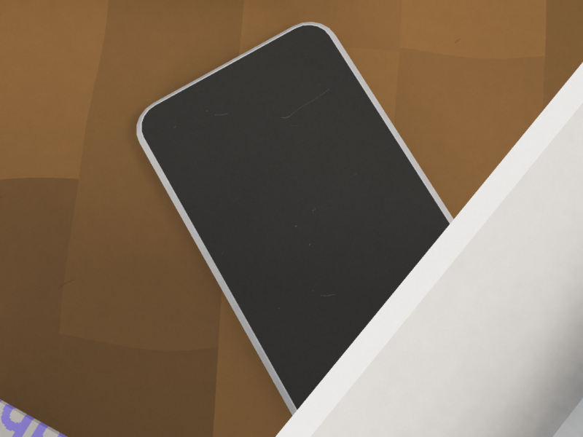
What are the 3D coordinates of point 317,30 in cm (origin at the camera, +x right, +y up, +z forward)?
(0.8, 5.9, 50.0)

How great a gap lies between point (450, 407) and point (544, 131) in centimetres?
7.7

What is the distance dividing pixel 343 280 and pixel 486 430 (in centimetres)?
12.1

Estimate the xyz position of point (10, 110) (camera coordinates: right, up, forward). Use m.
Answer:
(-0.091, 0.035, 0.514)

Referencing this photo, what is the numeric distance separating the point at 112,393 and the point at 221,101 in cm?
9.7

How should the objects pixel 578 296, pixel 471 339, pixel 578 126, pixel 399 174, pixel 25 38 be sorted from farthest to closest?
1. pixel 25 38
2. pixel 399 174
3. pixel 578 296
4. pixel 471 339
5. pixel 578 126

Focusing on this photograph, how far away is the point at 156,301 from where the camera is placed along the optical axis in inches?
19.01

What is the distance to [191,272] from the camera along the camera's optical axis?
48.5 centimetres

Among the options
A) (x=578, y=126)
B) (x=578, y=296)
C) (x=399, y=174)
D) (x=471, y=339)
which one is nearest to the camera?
(x=578, y=126)

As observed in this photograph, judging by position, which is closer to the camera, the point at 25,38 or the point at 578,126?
the point at 578,126

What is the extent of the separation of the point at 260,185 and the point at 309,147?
0.019 meters

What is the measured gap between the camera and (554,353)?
367mm

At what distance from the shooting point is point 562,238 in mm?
298

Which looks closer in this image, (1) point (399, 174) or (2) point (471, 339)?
(2) point (471, 339)

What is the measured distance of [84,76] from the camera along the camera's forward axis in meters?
0.515

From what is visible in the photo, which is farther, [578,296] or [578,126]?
[578,296]

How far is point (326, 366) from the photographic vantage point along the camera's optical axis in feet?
1.507

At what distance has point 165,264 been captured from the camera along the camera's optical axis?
0.487 meters

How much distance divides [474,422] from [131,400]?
0.162m

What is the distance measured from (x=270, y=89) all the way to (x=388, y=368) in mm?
255

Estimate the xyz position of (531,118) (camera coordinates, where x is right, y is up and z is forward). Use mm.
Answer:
(74, 31, 488)

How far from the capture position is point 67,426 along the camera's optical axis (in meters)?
0.472

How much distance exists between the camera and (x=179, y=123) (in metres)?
0.495
